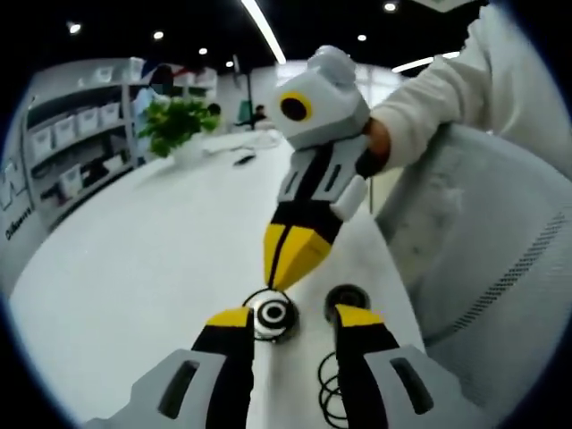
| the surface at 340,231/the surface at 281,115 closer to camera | The surface at 281,115. |
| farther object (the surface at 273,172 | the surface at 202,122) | The surface at 202,122. |
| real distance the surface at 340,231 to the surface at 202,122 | 663 mm. |
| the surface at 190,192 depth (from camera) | 430 mm. |
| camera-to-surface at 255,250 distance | 243 mm. |
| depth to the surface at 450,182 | 176 mm. |
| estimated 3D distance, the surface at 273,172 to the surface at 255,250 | 321 mm. |
